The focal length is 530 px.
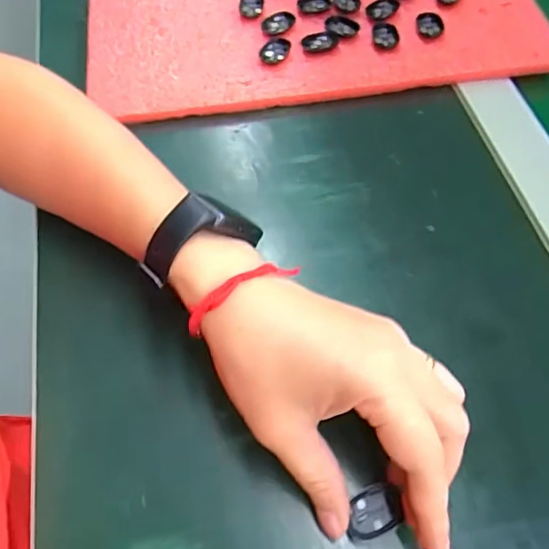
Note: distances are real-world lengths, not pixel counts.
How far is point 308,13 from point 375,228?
0.646 ft

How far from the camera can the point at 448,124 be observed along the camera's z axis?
36.8cm

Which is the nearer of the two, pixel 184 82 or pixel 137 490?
pixel 137 490

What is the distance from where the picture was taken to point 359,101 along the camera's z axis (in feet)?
1.217

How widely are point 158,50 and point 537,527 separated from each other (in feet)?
1.259

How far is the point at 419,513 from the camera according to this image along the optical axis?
204 millimetres

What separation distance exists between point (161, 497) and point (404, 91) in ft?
1.004

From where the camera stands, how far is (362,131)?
1.165ft

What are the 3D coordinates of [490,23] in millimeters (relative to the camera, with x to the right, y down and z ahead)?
(166, -193, 404)

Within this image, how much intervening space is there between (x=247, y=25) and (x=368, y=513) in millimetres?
348

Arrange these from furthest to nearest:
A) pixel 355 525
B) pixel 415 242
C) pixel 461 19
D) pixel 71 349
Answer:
pixel 461 19 > pixel 415 242 > pixel 71 349 > pixel 355 525

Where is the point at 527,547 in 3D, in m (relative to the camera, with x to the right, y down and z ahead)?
(0.113, 0.122, 0.238)

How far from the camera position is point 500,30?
0.400 meters

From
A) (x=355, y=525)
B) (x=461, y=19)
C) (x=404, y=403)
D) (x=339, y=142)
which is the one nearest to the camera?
(x=404, y=403)

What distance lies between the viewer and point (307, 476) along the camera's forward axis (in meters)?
0.223

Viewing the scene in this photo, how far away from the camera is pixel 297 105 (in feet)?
1.214

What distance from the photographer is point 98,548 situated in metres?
0.237

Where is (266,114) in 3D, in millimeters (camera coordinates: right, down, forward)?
(-6, -112, 368)

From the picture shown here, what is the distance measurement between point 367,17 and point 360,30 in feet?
0.055

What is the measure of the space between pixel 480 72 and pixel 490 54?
0.018 meters

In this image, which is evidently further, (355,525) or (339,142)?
(339,142)

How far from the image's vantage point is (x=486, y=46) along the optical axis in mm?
389

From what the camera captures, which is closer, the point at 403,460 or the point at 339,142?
the point at 403,460
